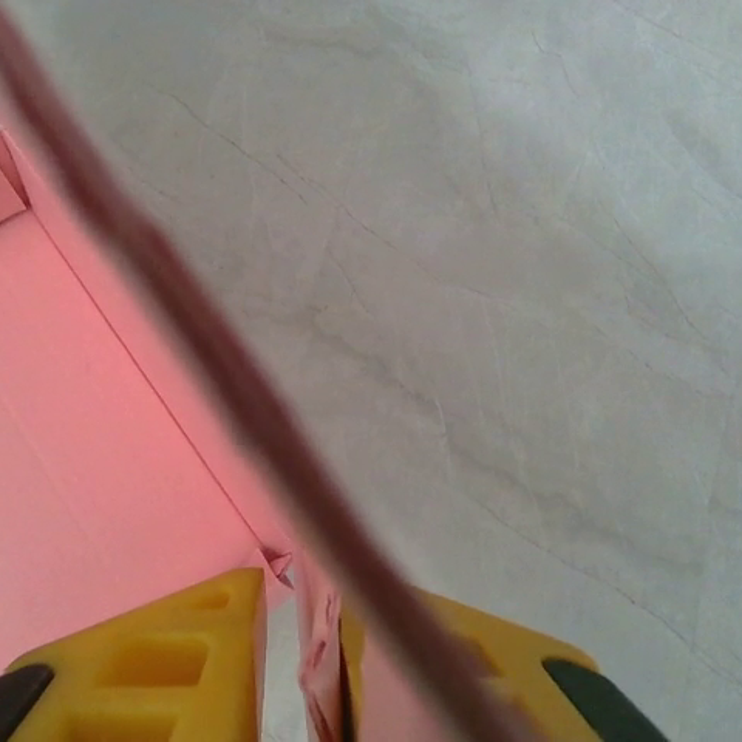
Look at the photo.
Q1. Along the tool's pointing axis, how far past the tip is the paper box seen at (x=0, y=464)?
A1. The paper box seen at (x=0, y=464) lies ahead of the gripper tips, along the gripper axis, by 8.8 centimeters.

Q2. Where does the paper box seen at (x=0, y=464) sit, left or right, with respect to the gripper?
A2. Measured against the claw, the paper box seen at (x=0, y=464) lies left.

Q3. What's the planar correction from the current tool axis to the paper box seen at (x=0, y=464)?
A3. Aligning the claw with the paper box seen at (x=0, y=464) in the end effector's frame takes 9.1 centimeters left and 3.6 centimeters down.

